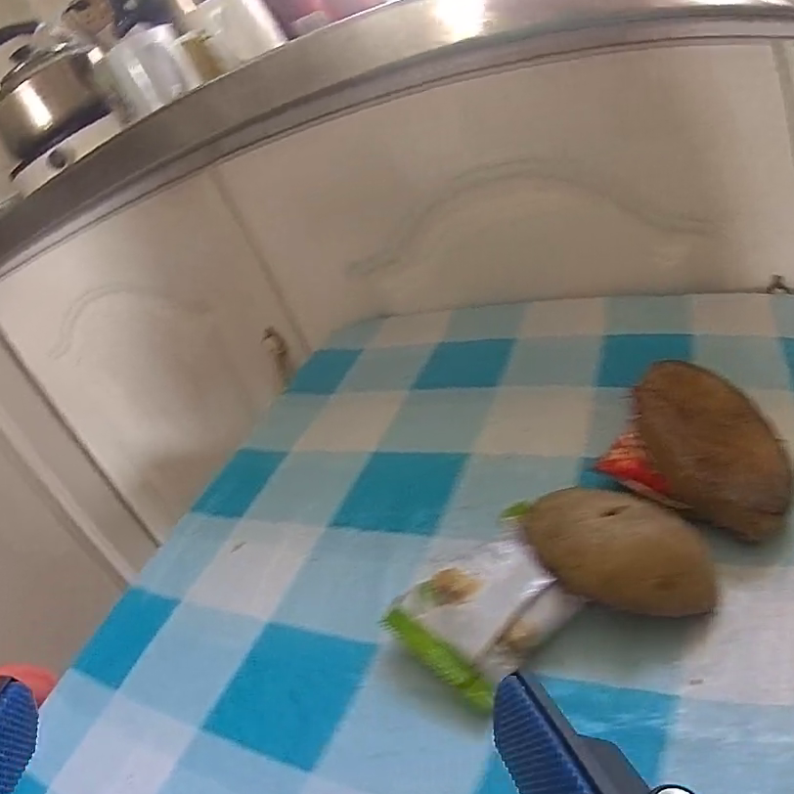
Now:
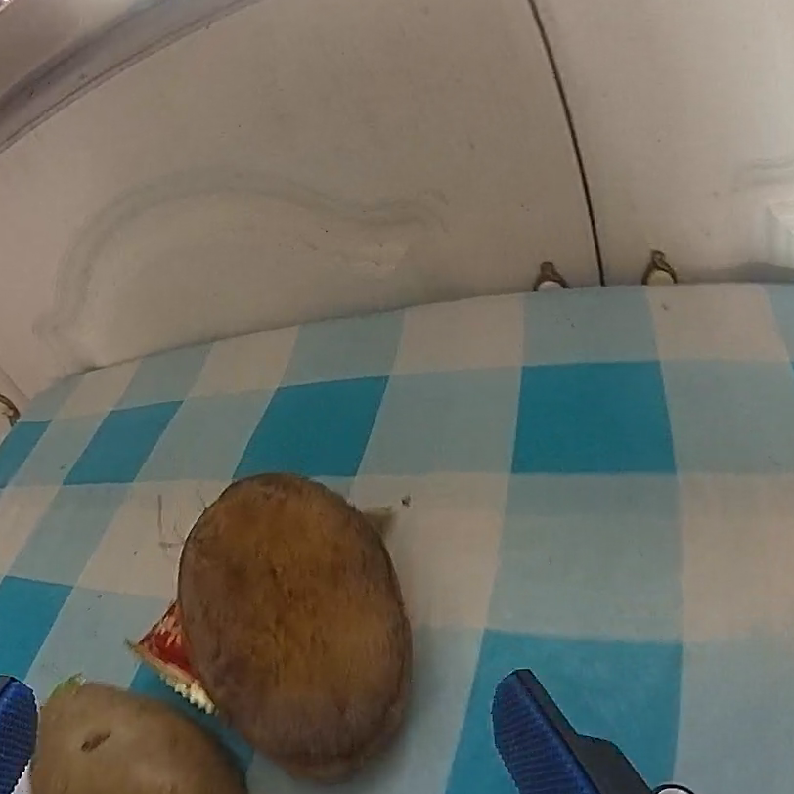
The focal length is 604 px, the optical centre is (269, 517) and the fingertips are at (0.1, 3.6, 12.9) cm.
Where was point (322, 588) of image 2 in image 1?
[738, 423]
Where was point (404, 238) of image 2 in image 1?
[686, 243]
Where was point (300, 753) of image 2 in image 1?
[757, 510]
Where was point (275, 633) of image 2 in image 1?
[722, 444]
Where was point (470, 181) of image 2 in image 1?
[739, 209]
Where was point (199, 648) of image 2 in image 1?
[677, 449]
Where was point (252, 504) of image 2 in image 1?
[677, 373]
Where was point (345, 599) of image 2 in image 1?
[752, 431]
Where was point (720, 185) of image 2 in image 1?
out of view
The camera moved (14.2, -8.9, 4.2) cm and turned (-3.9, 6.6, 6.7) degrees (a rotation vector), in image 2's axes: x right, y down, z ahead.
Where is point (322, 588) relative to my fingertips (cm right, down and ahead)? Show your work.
Match in image 1: (738, 423)
Lens distortion: too large to triangulate
Depth by eye ~ 15.8 cm
Right of the camera = (x - centre x) * depth / focal length = (322 - 269) * 15.8 / 604 = 1.4 cm
Down from the camera = (y - centre y) * depth / focal length = (588 - 517) * 15.8 / 604 = 1.9 cm
Offset = (right, down, depth) - fingertips = (1.4, 1.9, 15.8) - (0.1, 3.6, 12.9) = (1.3, -1.7, 2.9) cm
Is that point where the fingertips would close? no
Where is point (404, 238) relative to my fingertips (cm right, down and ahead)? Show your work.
Match in image 1: (686, 243)
Lens distortion: too large to triangulate
Depth by eye ~ 24.9 cm
Right of the camera ~ 6.1 cm
Down from the camera ~ -12.7 cm
Offset = (right, down, depth) - fingertips = (6.1, -12.7, 24.9) - (0.1, 3.6, 12.9) = (6.0, -16.3, 12.0) cm
Is that point where the fingertips would close? no
